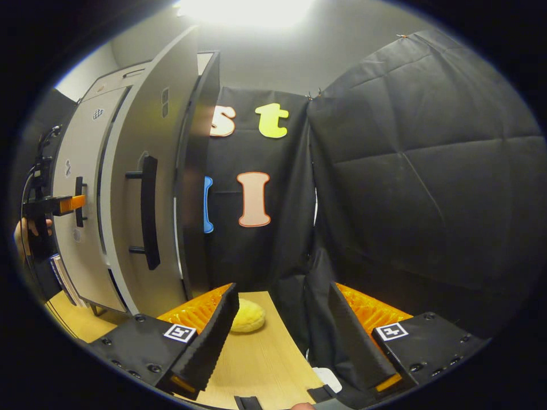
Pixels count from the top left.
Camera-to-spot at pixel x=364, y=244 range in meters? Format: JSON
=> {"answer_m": 0.23}
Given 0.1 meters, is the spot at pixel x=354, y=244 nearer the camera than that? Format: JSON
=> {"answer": false}
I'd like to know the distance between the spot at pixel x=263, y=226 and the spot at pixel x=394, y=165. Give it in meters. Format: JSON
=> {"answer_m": 0.27}
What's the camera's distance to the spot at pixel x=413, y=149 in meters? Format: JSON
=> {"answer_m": 0.14}
